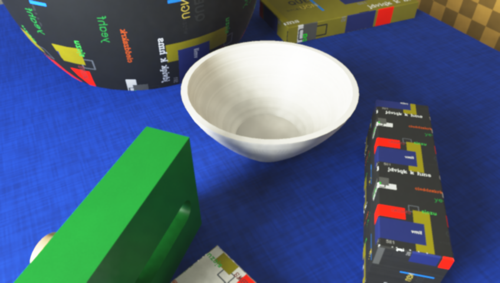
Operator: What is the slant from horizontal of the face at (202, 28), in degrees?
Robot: 80
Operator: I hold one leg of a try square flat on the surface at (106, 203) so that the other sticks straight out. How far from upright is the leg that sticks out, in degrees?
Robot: 0
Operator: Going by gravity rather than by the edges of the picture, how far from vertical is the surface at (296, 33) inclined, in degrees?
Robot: 0
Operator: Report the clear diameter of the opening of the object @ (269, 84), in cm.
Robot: 12.2
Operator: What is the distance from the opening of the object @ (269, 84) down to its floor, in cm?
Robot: 5.1
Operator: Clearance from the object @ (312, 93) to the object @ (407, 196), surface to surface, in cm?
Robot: 1.7
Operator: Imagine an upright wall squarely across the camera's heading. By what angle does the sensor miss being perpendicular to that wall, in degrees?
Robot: 47
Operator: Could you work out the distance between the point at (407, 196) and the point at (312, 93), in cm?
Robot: 13.3
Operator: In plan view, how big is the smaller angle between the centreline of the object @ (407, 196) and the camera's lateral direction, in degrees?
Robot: 78
